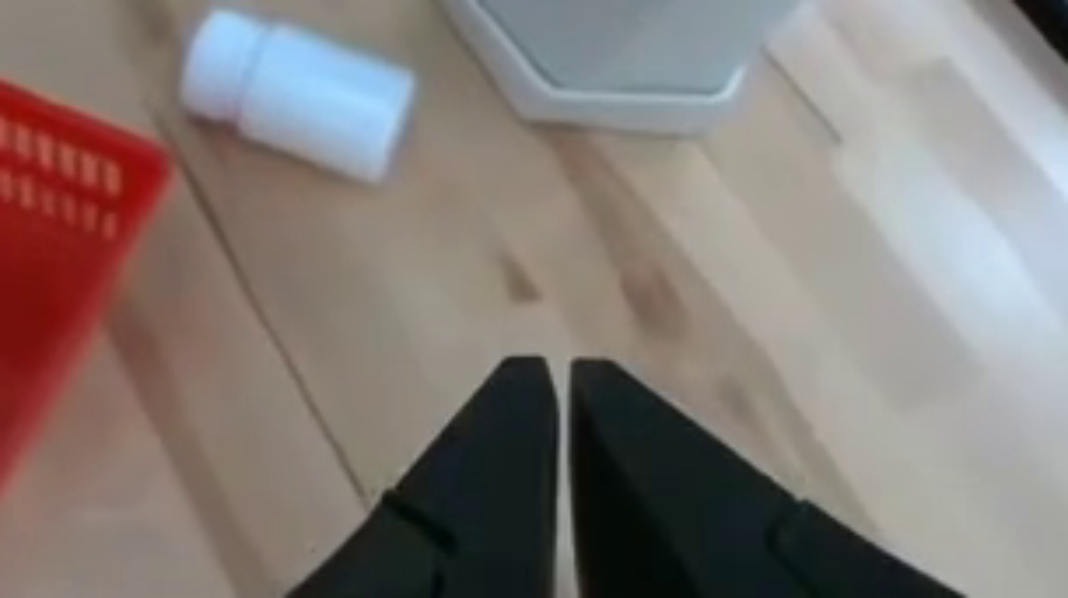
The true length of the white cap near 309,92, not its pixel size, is 0.073 meters.
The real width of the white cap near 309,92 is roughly 0.037 meters.
